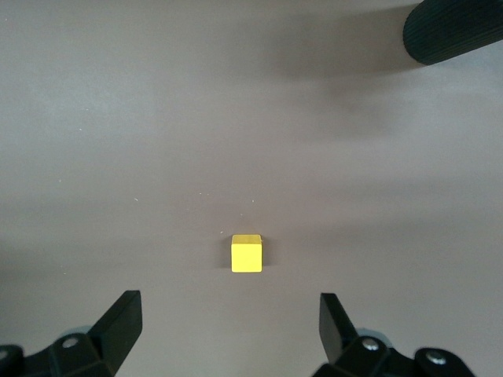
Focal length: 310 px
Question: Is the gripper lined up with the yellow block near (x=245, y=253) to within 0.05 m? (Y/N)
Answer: N

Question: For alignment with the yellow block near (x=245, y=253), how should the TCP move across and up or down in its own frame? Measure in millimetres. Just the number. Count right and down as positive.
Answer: [1, 82]

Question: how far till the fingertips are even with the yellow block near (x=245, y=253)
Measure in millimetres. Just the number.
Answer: 324

